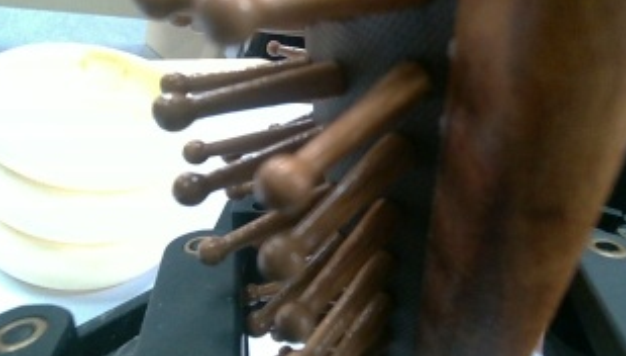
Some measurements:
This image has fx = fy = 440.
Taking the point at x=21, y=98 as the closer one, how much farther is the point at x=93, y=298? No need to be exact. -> 4 centimeters.
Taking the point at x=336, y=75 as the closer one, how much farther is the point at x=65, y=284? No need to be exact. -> 16 centimeters.
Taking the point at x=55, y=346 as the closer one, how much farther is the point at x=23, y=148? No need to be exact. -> 12 centimeters.
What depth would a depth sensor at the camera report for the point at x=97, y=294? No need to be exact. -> 24 centimeters.
